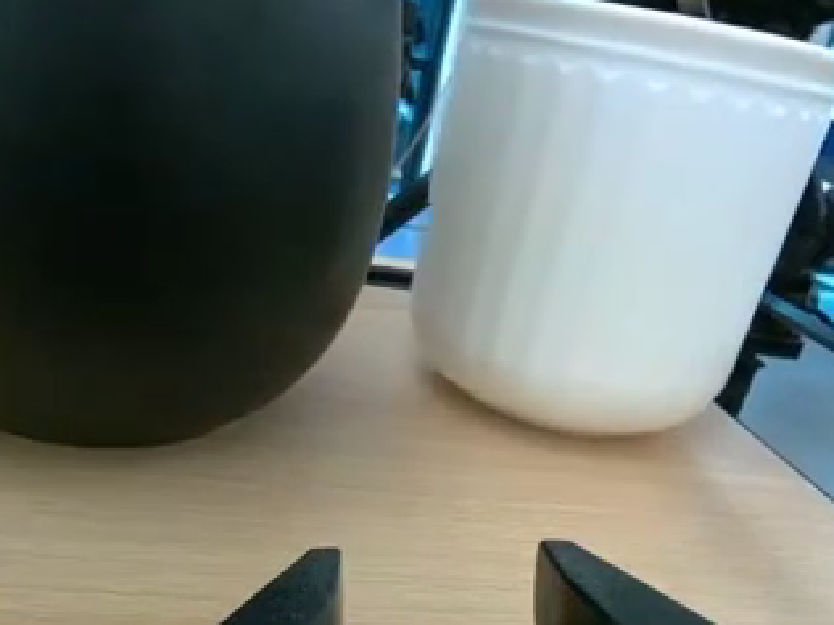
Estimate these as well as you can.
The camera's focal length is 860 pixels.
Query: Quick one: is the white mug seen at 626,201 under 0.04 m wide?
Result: No.
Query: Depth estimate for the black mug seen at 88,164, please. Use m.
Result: ~0.124 m.
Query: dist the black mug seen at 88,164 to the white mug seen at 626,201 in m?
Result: ~0.095 m.
